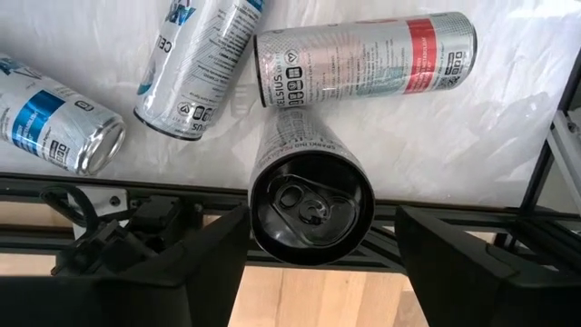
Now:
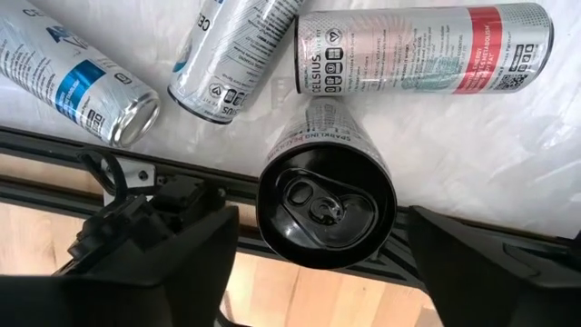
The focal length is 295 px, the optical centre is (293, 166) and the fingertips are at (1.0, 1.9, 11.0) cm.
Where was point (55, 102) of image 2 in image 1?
[12, 136]
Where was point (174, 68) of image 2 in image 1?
[139, 91]
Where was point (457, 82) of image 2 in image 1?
[405, 84]
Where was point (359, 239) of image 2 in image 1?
[342, 235]
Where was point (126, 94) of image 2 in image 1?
[90, 121]
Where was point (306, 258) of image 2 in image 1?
[295, 257]
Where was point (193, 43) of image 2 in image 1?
[157, 64]
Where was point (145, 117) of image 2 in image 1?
[111, 142]
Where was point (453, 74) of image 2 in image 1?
[400, 77]
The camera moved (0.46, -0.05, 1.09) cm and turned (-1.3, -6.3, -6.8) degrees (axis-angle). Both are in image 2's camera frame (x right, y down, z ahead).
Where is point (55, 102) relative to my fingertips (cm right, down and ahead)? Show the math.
In image 1: (12, 136)
Lens distortion: small
With the camera's turn undone = (12, 136) rotated by (1.3, 6.3, 6.8) degrees = (73, 104)
Disparity in x = 73 - 55 = 18 px
Pixels from centre = 73 - 293 = -220 px
Depth = (focal length * move right - pixels from centre * move ahead) / disparity = (295 * 0.46 - (-220) * 1.09) / 18 = (135.7 - (-239.8)) / 18 = 375.5 / 18 = 20.9 cm
Right of the camera ≈ -17.1 cm
Down from the camera ≈ -4.6 cm
Offset = (right, down, depth) - fingertips = (-17.1, -4.6, 20.9) - (1.0, 1.9, 11.0) = (-18.1, -6.5, 9.9) cm
If I closed now, would that point be between the fingertips? no
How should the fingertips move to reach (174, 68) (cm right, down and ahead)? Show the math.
In image 1: (139, 91)
Lens distortion: small
With the camera's turn undone = (139, 91) rotated by (1.3, 6.3, 6.8) degrees = (187, 72)
Disparity in x = 187 - 174 = 13 px
Pixels from centre = 187 - 293 = -106 px
Depth = (focal length * move right - pixels from centre * move ahead) / disparity = (295 * 0.46 - (-106) * 1.09) / 13 = (135.7 - (-115.54)) / 13 = 251.24 / 13 = 19.3 cm
Right of the camera = (x - centre x) * depth / focal length = (174 - 293) * 19.3 / 295 = -7.8 cm
Down from the camera = (y - centre y) * depth / focal length = (68 - 166) * 19.3 / 295 = -6.4 cm
Offset = (right, down, depth) - fingertips = (-7.8, -6.4, 19.3) - (1.0, 1.9, 11.0) = (-8.8, -8.3, 8.3) cm
If I closed now, would that point be between the fingertips? no
